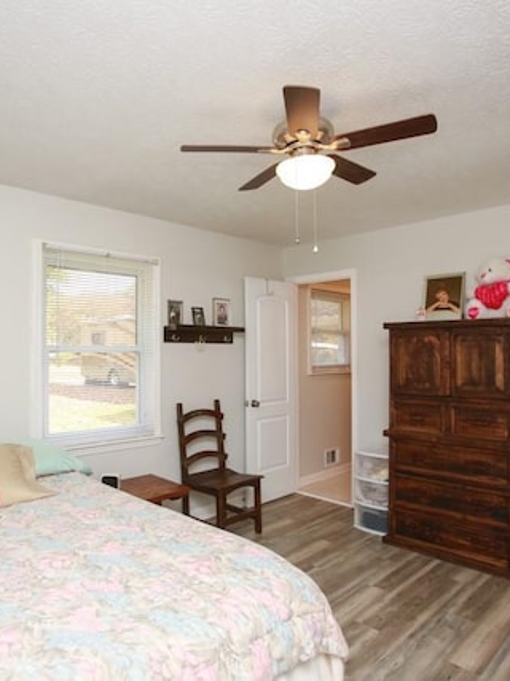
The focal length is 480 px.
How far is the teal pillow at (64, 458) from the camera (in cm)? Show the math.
Edge pixels: (34, 468), (89, 465)
Physical size ~ 32.7 cm
Size in the image = sqrt((89 - 34)**2 + (468 - 465)**2) = 55 px
Distance = focal length * physical size / size in the image = 480 * 32.7 / 55 = 285.4 cm
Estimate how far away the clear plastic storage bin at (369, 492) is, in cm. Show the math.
Edge pixels: (355, 492), (388, 492)
Physical size ~ 26.0 cm
Size in the image = 388 - 355 = 33 px
Distance = focal length * physical size / size in the image = 480 * 26.0 / 33 = 378.2 cm
